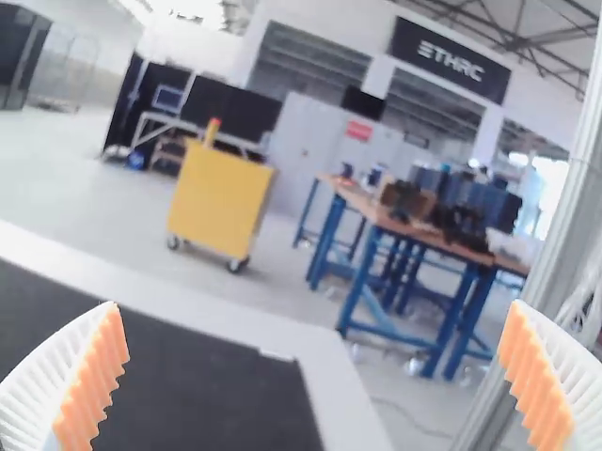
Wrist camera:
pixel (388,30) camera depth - 727 cm
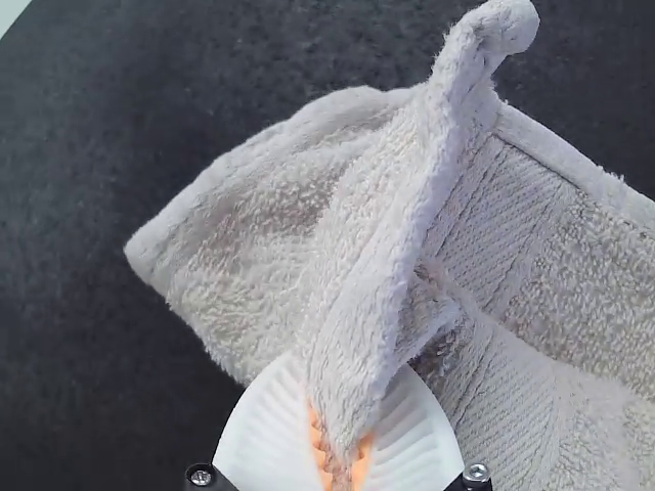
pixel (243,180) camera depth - 16 cm
